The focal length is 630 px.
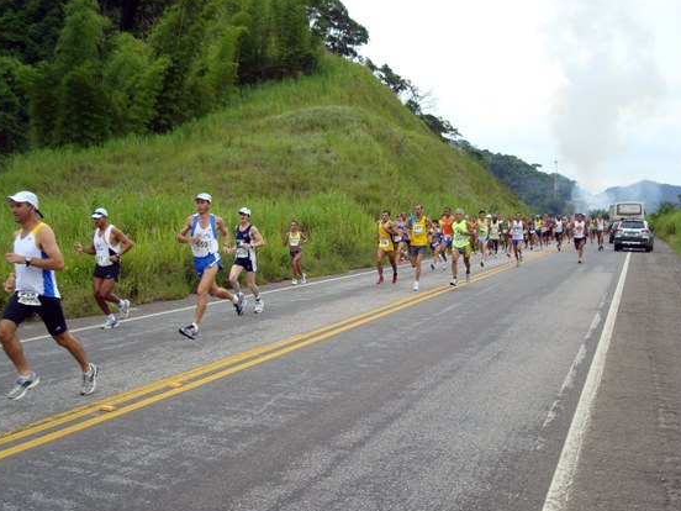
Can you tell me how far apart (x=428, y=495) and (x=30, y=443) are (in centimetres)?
285

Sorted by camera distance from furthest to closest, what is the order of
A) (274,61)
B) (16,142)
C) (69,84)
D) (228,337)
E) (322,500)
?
(274,61), (16,142), (69,84), (228,337), (322,500)

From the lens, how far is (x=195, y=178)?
33.6 m

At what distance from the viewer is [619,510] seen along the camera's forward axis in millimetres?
3755

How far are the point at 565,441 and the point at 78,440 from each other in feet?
12.1

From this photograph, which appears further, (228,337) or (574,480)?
(228,337)

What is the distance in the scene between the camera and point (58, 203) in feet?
55.2

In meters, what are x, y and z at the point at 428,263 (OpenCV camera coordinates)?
(3.46, 0.31, 24.61)

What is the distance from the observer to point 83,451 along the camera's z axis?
4.39 metres

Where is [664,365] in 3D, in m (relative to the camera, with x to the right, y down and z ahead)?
(3.88, 1.32, 7.55)

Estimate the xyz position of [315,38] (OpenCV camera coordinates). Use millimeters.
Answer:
(-2117, -18108, 52323)

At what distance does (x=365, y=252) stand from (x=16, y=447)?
65.7ft

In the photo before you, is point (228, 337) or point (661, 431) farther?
point (228, 337)

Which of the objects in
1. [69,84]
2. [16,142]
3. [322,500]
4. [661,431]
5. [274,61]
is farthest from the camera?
[274,61]

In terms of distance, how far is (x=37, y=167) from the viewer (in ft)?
107

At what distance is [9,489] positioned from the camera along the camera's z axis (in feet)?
12.4

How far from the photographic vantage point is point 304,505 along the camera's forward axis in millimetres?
3671

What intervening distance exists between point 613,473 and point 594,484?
0.28 meters

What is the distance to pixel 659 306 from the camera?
12.6m

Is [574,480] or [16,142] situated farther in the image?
[16,142]

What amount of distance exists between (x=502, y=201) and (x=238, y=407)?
56.5 m

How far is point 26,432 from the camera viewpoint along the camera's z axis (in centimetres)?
473

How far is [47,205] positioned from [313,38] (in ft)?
131
